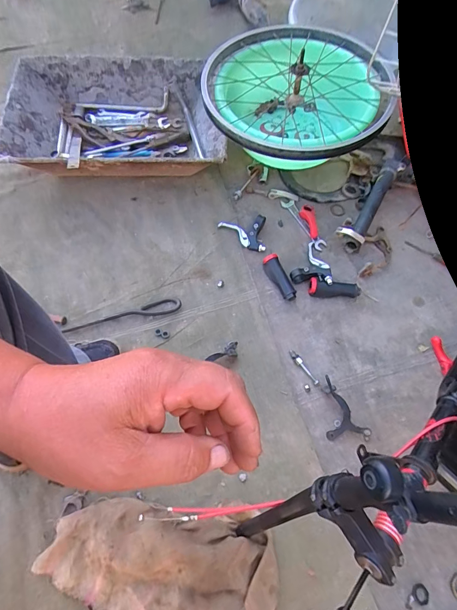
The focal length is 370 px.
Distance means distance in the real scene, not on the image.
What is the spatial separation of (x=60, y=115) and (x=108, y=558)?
930mm

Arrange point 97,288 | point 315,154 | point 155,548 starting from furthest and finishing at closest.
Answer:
point 97,288 → point 315,154 → point 155,548

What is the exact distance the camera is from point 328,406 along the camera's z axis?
68.4 cm

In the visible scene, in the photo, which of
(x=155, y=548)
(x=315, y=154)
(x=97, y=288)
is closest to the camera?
(x=155, y=548)

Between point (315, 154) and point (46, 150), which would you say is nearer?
point (315, 154)

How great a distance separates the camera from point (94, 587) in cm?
56.3

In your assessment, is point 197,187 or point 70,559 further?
point 197,187

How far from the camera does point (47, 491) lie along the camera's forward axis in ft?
2.041

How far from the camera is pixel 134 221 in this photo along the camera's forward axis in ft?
2.706

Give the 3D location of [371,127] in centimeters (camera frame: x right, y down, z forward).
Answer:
(27.4, -33.8, 69.8)

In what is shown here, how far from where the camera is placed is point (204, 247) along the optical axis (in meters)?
0.794

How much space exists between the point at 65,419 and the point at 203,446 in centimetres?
7.4

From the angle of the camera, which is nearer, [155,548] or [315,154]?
[155,548]

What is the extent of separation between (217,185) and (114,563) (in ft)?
2.484

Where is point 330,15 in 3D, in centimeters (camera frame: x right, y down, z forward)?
(25.8, -73.6, 92.7)

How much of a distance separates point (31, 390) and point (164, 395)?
2.82 inches

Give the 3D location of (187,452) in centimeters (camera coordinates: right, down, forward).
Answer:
(-2.2, 7.9, 19.5)

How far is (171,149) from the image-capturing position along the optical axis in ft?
2.792

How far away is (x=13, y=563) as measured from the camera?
0.582m

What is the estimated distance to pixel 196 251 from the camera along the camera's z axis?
791 millimetres

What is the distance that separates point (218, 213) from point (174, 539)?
24.76 inches

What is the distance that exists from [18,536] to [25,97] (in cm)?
90.2

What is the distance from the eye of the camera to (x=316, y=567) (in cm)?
58.2
